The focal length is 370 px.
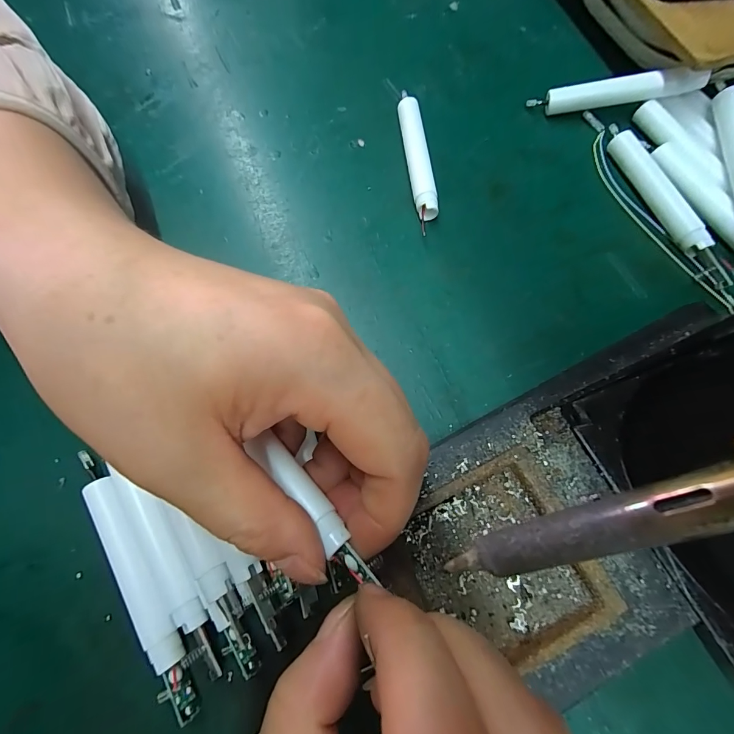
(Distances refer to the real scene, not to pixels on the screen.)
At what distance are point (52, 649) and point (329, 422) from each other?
173mm

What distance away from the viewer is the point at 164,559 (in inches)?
5.88

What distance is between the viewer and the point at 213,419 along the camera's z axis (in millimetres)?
89

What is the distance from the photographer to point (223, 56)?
9.82 inches

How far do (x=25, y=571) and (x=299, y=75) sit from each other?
0.314 m

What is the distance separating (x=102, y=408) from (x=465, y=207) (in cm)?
19.7

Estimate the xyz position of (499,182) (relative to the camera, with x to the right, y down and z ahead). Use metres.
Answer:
(0.077, -0.108, 0.213)

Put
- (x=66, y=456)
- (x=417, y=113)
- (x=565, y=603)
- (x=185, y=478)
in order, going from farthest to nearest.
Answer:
1. (x=417, y=113)
2. (x=66, y=456)
3. (x=565, y=603)
4. (x=185, y=478)

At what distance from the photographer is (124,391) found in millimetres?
83

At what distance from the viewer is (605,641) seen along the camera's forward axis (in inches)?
5.33

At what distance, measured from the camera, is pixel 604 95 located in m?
0.211

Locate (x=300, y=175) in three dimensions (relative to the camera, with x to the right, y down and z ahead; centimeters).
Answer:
(-4.0, -11.5, 22.0)

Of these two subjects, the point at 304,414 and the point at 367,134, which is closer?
the point at 304,414

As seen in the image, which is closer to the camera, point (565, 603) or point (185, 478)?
point (185, 478)

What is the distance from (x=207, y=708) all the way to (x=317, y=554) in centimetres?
9.8

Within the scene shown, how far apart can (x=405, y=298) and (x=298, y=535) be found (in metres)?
0.129

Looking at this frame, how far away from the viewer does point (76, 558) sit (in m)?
0.159

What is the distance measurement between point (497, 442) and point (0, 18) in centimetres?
27.4

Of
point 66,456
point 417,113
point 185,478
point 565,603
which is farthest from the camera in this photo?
point 417,113

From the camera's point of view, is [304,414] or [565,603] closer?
[304,414]

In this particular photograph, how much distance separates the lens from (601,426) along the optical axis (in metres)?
0.142

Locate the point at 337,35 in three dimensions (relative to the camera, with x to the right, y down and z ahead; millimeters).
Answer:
(-20, -230, 253)

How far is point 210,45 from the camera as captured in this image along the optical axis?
0.832 ft
